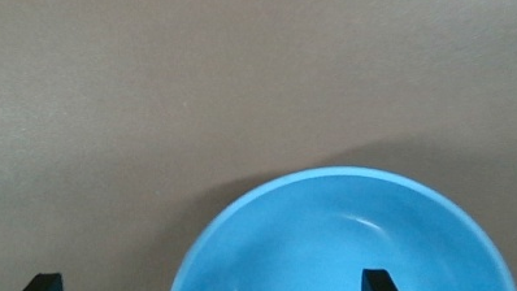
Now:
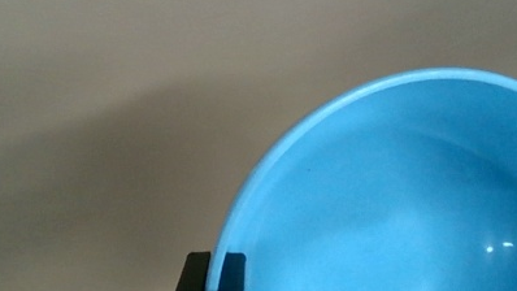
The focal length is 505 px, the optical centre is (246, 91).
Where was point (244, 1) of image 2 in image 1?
out of view
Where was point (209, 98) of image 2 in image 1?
out of view
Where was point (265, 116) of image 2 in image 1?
out of view
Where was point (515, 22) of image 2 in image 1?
out of view
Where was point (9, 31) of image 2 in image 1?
out of view
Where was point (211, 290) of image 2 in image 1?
on the gripper
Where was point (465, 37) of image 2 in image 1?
out of view
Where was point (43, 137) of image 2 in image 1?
out of view
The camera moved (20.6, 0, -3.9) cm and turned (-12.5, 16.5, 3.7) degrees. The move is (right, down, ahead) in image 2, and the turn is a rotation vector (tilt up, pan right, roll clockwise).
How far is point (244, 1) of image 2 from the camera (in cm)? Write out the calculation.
In image 1: out of view, so can't triangulate
Depth by eye ≈ 33.6 cm
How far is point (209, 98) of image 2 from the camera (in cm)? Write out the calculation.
In image 1: out of view, so can't triangulate
Depth by eye ≈ 34.4 cm
